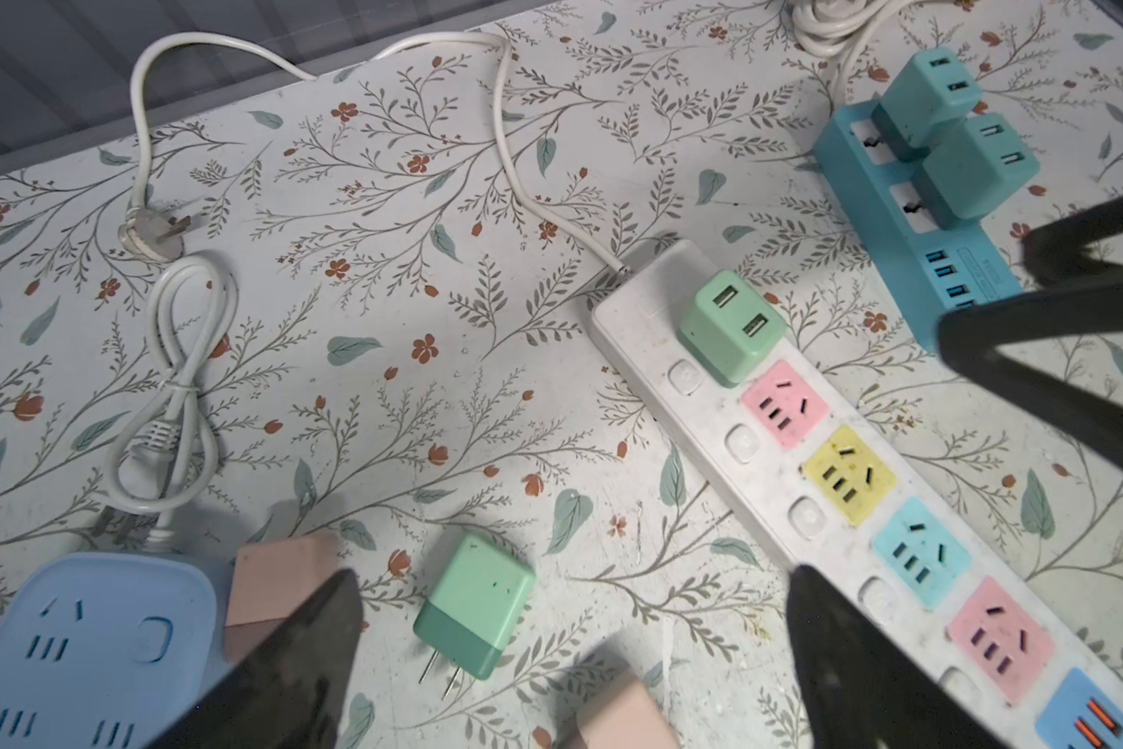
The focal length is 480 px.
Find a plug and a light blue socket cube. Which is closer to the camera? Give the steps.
Plug: pixel (979, 164), depth: about 25.5 cm
Light blue socket cube: pixel (917, 547), depth: about 22.5 cm
Comparison: 22.5 < 25.5
Closer: light blue socket cube
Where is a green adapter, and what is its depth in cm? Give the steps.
Position in the image: (731, 327)
Edges: (697, 359), (760, 296)
Size in pixels = sqrt((760 - 697)^2 + (359 - 296)^2) = 89 px
Real size: about 4.3 cm
Depth = focal length * real size / size in pixels = 480 * 4.3 / 89 = 23.2 cm
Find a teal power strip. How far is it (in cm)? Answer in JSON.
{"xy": [946, 271], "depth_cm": 28.2}
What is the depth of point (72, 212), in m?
0.33
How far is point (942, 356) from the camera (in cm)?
14.3
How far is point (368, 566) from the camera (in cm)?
25.0
